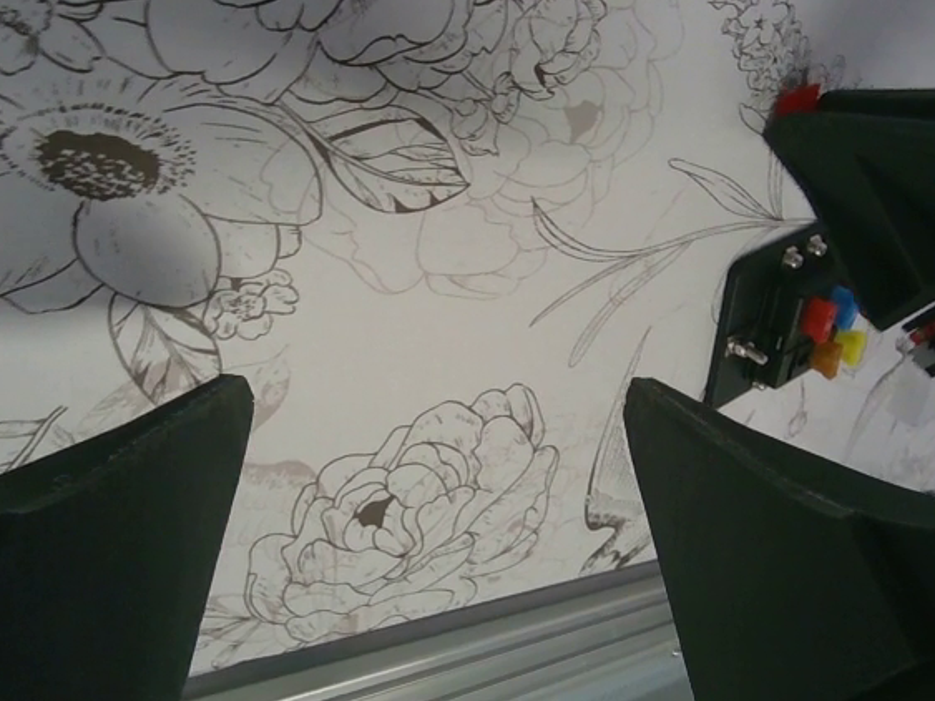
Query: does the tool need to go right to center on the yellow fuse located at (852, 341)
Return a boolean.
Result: true
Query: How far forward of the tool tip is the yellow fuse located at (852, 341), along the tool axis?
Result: ~9.8 cm
